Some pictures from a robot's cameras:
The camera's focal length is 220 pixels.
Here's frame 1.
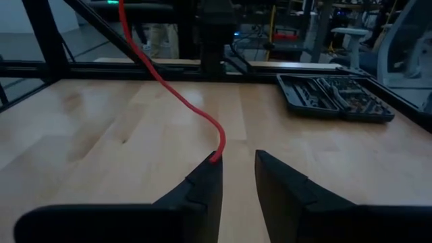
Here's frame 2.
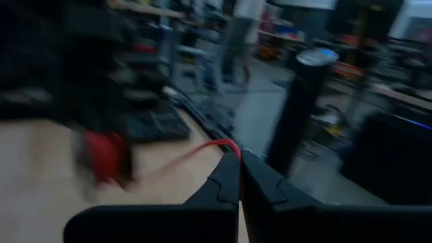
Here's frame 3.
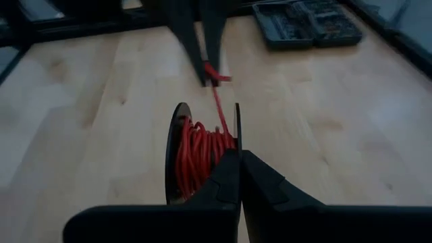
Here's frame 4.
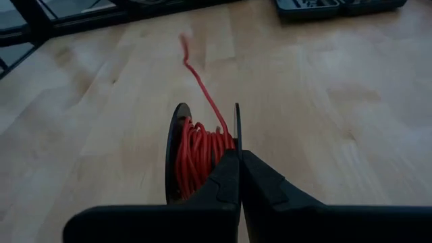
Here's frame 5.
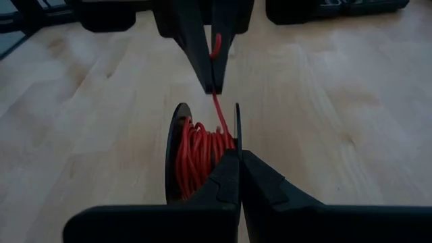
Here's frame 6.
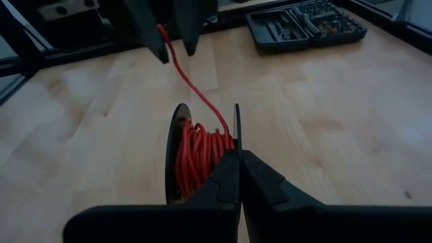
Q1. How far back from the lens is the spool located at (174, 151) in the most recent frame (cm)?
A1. 10.7

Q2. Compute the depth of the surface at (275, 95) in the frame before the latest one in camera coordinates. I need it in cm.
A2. 23.0

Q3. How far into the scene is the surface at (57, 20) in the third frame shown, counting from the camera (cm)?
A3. 50.1

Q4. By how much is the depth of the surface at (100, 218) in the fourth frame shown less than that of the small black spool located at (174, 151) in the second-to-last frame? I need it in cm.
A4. 7.9

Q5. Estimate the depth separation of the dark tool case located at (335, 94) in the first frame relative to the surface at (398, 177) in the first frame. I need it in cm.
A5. 14.8

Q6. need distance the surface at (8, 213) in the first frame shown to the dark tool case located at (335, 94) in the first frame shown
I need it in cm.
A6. 48.9

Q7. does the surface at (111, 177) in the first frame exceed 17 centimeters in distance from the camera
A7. Yes

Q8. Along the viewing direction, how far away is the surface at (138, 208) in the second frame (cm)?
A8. 3.5

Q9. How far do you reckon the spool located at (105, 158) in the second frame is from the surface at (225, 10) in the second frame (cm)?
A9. 415.7

